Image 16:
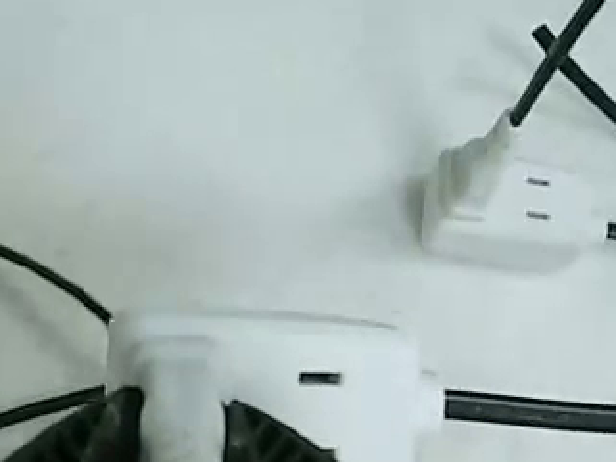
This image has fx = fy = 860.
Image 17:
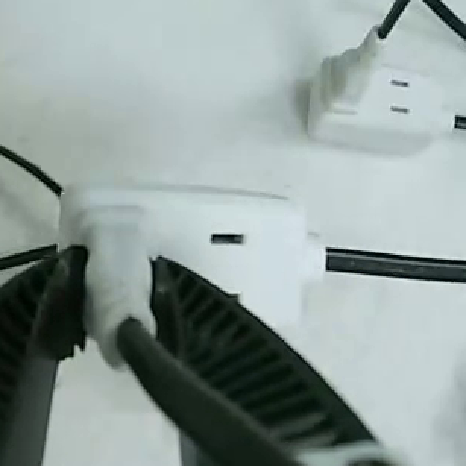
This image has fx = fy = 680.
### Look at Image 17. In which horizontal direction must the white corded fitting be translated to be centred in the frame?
Left

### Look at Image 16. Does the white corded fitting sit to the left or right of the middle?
Right

